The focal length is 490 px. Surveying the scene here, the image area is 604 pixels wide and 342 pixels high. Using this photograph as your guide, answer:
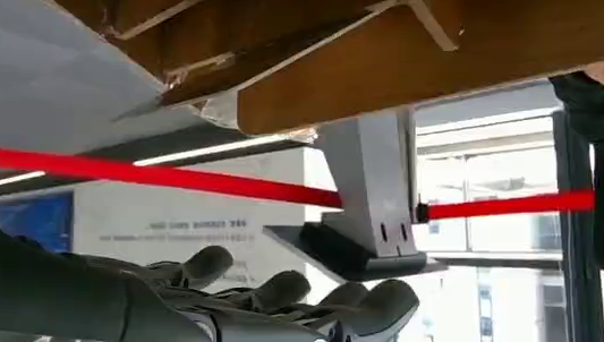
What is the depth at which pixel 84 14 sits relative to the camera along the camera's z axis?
0.544 ft

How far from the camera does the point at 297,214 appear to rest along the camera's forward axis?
10.826 ft

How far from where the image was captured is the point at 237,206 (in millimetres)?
3657

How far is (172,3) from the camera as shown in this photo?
0.494 ft

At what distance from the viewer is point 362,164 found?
1.259 meters

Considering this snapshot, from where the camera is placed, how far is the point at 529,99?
309.6 cm

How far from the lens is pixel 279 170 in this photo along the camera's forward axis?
342.3 cm

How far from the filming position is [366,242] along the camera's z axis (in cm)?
123.3

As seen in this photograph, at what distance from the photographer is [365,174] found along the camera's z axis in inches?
49.47
